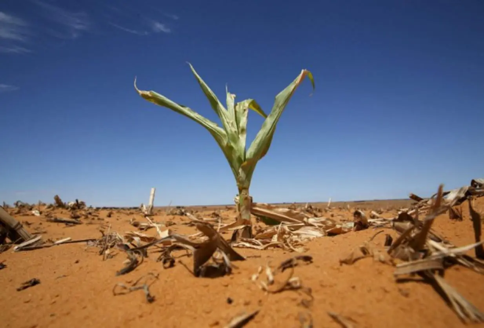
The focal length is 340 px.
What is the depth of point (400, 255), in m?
0.341
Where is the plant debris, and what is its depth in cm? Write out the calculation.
Location: (138, 287)
Edges: (113, 291), (157, 279)
Size in pixels = sqrt((157 - 113)**2 + (291 - 279)**2) = 46 px
Real size ~ 5.1 cm
Distance = focal length * real size / size in pixels = 340 * 5.1 / 46 = 37.7 cm
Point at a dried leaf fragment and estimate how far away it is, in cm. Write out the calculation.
Location: (241, 319)
Edges: (224, 327), (259, 310)
Size in pixels = sqrt((259 - 224)**2 + (327 - 310)**2) = 39 px
Real size ~ 3.4 cm
Distance = focal length * real size / size in pixels = 340 * 3.4 / 39 = 29.6 cm
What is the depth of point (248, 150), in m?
0.613
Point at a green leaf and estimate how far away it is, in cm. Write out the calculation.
Location: (199, 120)
Edges: (134, 78), (239, 164)
Size in pixels = sqrt((239 - 134)**2 + (164 - 78)**2) = 136 px
Real size ~ 25.2 cm
Distance = focal length * real size / size in pixels = 340 * 25.2 / 136 = 63.0 cm
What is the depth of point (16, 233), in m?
0.793
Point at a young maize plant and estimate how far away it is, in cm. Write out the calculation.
Location: (236, 131)
Edges: (188, 63), (250, 224)
Size in pixels = sqrt((250 - 188)**2 + (224 - 63)**2) = 173 px
Real size ~ 31.5 cm
Distance = focal length * real size / size in pixels = 340 * 31.5 / 173 = 61.9 cm
